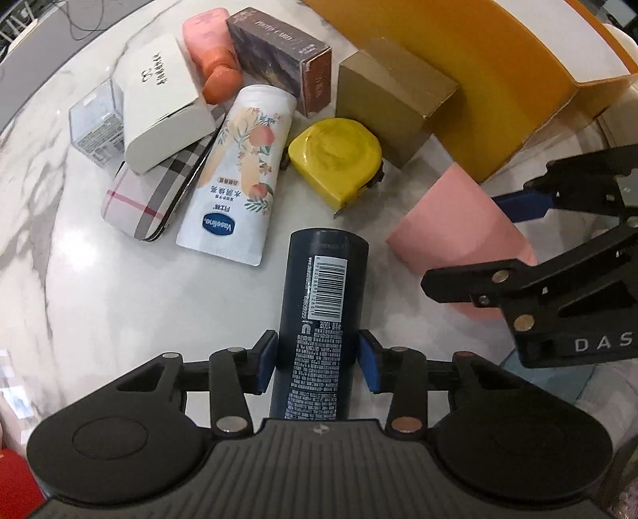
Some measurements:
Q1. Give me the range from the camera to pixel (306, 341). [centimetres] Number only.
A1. 11.2

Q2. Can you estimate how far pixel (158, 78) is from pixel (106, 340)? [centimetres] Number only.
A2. 14.3

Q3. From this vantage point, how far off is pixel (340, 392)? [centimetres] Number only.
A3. 11.0

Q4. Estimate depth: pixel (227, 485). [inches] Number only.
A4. 1.6

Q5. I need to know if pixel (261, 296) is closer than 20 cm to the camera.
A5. Yep.

